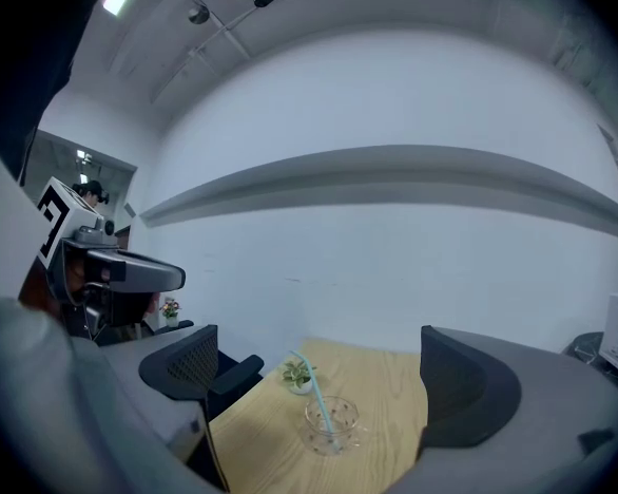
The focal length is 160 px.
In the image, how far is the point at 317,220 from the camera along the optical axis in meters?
0.686

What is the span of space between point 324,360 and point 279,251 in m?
0.491

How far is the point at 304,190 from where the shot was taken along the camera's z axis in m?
0.727

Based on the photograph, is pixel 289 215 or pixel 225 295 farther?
pixel 225 295

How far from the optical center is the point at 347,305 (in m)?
0.600

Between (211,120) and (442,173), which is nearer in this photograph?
(442,173)

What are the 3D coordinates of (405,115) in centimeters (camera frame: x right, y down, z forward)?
(33.9, -47.9, 42.1)

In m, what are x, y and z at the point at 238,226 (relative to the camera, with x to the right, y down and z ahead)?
(-0.398, -0.117, 0.869)

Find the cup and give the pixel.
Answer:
[339, 428]

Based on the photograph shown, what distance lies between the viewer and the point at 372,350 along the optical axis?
51.6 centimetres

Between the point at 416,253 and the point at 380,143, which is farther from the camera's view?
the point at 416,253

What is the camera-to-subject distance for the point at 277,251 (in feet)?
2.461

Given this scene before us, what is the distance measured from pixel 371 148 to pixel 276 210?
1.656ft

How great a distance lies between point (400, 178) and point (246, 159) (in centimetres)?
68.9

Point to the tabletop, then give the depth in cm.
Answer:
[383,375], 37.3 cm

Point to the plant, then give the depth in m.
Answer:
[296,377], 0.298 m

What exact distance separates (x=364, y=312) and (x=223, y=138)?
1.174m

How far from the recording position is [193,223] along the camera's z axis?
1074 millimetres

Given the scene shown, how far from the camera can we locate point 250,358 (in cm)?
56.5

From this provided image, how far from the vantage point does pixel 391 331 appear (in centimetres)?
51.9

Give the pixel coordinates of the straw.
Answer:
(320,401)
